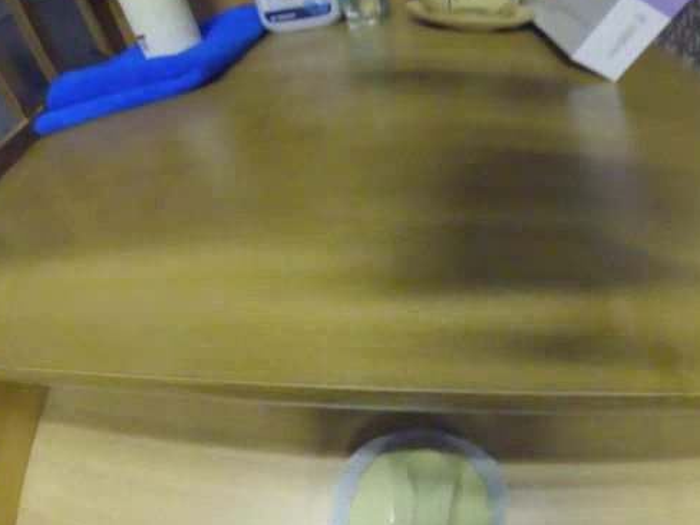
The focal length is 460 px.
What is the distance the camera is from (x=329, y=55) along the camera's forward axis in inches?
10.29

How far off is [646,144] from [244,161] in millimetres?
166

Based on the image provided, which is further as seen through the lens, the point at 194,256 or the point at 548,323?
the point at 194,256

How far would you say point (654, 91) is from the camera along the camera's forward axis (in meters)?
0.21

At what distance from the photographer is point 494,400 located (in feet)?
0.32

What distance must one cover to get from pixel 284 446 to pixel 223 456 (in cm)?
3.3

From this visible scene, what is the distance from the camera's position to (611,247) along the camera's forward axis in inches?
4.83

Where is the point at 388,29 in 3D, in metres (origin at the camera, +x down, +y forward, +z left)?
(-0.201, 0.296, -0.025)

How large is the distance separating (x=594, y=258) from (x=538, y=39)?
0.25 m

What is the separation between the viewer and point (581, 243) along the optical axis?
4.91 inches

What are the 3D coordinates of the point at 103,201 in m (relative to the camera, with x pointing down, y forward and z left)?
(-0.035, 0.176, 0.103)

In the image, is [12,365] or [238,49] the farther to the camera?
[238,49]

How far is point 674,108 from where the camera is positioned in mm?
193

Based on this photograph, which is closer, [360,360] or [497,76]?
[360,360]

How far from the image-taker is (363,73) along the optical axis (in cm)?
22.9

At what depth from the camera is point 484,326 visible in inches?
4.25

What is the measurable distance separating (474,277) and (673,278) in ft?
0.20

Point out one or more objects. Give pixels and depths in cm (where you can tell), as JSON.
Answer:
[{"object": "saucer", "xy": [471, 20]}, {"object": "blue cloth", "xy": [149, 72], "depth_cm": 24.6}, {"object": "wooden countertop", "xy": [422, 215], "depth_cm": 13.9}]
